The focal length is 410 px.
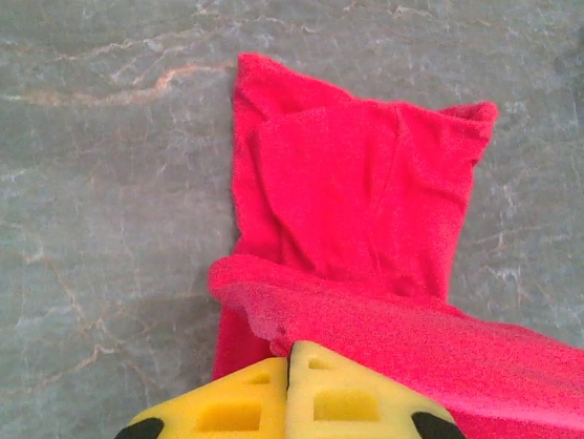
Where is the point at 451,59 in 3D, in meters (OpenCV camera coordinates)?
(0.143, -0.144, 0.370)

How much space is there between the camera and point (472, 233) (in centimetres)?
34.1

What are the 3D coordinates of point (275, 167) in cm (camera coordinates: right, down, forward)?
(-1.2, -3.5, 28.1)

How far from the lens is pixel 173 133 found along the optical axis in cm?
28.0

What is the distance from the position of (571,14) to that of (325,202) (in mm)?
368

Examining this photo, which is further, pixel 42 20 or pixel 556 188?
pixel 556 188

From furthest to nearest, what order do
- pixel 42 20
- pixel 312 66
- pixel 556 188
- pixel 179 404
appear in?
pixel 556 188 > pixel 312 66 > pixel 42 20 > pixel 179 404

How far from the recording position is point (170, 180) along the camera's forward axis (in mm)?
274

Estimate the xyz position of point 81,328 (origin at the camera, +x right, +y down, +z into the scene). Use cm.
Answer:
(-12.6, 6.5, 24.2)

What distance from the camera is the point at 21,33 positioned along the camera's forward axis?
26.2 centimetres

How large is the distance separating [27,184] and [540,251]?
398 mm

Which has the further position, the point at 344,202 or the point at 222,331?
the point at 344,202

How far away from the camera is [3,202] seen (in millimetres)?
241

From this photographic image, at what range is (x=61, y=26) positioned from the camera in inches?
10.63

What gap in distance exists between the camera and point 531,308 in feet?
1.135

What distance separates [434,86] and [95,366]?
1.098 ft

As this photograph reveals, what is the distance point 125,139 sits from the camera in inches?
10.62

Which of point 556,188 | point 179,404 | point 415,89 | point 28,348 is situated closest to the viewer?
point 179,404

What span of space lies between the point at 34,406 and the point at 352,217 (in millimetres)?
225

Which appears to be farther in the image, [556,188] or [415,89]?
[556,188]

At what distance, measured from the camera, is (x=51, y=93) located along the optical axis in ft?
0.855

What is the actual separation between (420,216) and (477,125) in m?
0.085

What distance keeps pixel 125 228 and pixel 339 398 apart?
0.727ft
